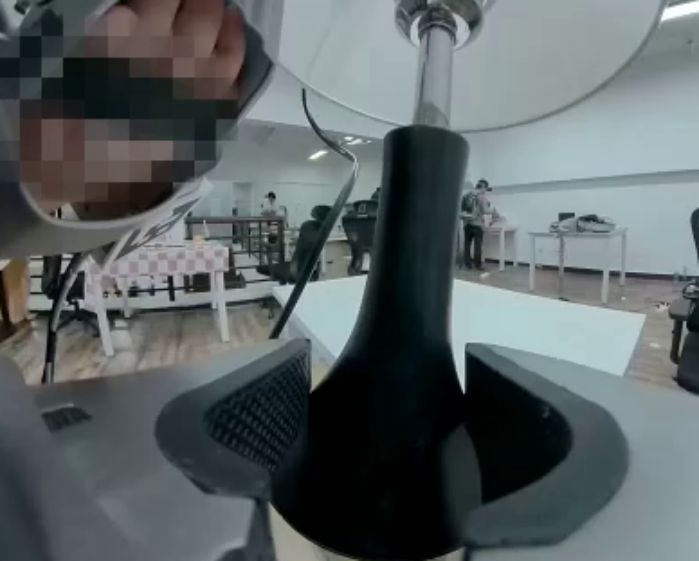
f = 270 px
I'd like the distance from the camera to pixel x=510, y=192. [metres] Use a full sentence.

The depth of pixel x=510, y=192 is 3.944 m.

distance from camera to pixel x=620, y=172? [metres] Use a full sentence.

In camera coordinates, pixel x=620, y=172 has a depth of 2.454 m.

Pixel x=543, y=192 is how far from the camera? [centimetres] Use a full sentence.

Pixel x=543, y=192 has a depth from the camera of 349.9 cm.

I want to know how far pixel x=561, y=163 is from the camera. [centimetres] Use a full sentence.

The distance between the lens and pixel x=561, y=163 is 313.2 cm.

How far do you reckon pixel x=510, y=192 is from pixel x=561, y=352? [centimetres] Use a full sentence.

The actual distance between pixel x=510, y=192 and pixel x=561, y=352 is close to 448.9 cm.

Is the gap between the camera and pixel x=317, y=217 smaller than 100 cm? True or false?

False.

